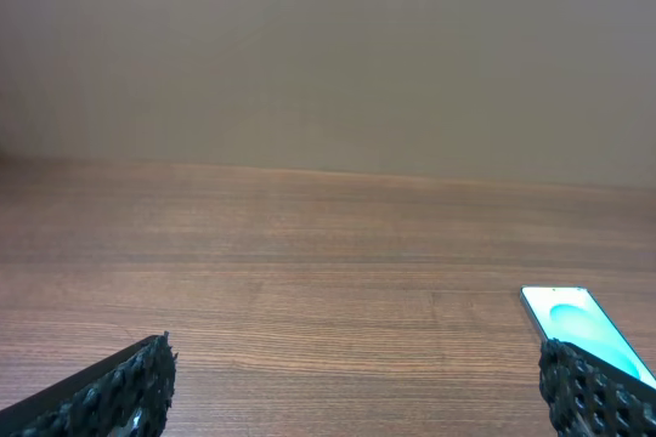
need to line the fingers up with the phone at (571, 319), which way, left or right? It's right for the phone at (571, 319).
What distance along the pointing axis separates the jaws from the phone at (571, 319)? 20.7 cm more.
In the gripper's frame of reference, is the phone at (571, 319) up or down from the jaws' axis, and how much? The gripper should go 16.5 cm down.
